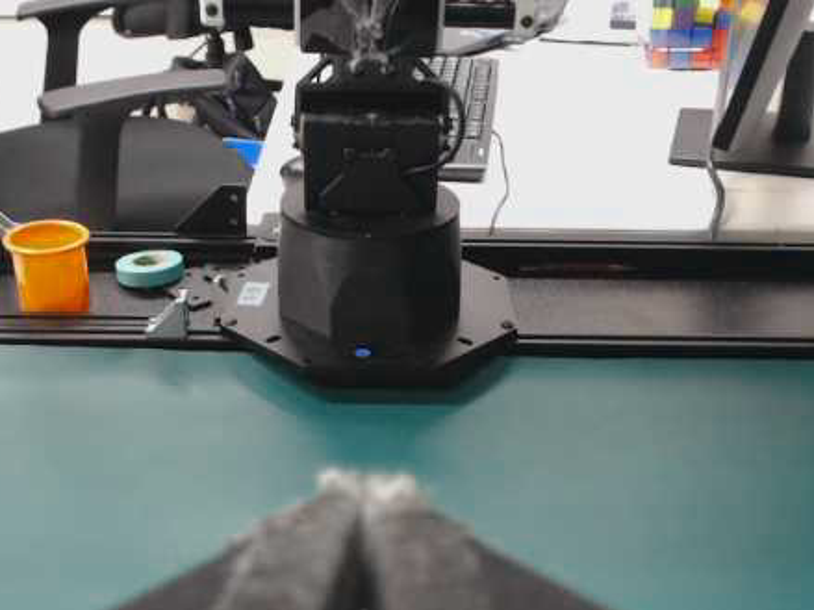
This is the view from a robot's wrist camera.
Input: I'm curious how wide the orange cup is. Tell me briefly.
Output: About 5 cm, judging by the image.
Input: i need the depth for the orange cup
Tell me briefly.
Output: 85 cm or so.
